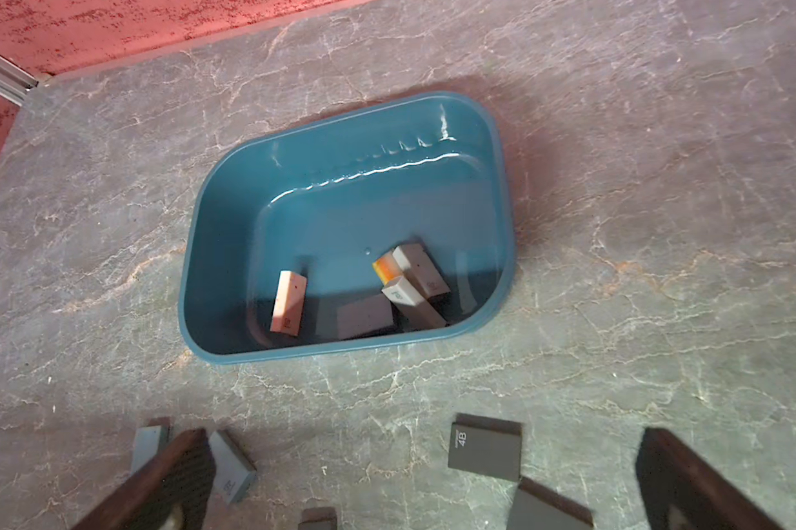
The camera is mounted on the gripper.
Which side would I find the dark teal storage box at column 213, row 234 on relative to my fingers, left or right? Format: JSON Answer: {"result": "left"}
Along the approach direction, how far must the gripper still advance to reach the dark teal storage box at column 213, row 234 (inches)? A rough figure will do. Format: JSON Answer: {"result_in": 10}
